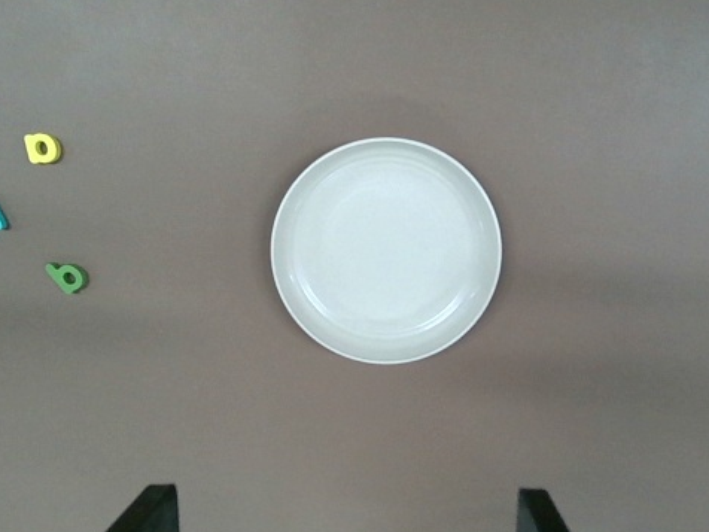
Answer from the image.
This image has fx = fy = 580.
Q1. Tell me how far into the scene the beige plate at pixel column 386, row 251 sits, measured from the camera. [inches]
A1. about 20.4 inches

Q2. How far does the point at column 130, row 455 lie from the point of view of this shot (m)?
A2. about 0.582 meters

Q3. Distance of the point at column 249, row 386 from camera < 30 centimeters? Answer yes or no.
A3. no

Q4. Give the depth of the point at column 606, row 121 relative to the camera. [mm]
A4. about 483 millimeters

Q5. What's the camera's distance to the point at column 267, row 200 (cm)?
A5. about 51.6 centimeters

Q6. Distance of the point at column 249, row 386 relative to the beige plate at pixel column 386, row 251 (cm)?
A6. about 18.8 centimeters

